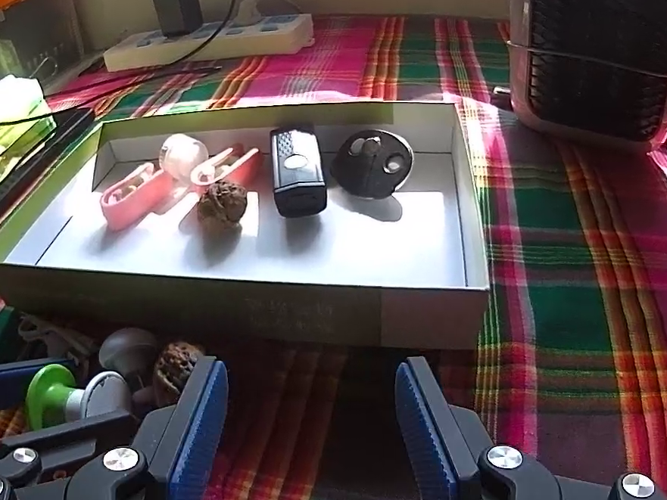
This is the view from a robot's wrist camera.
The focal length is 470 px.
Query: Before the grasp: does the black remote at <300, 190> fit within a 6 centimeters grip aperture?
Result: Yes.
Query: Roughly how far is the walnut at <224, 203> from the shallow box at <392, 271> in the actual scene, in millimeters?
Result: 90 millimeters.
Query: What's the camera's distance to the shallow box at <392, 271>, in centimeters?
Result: 20.9 centimeters.
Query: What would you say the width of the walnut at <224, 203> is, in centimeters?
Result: 2.5 centimeters.
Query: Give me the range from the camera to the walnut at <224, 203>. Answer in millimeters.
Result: 231 millimeters.
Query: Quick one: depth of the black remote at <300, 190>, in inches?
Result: 9.1 inches.
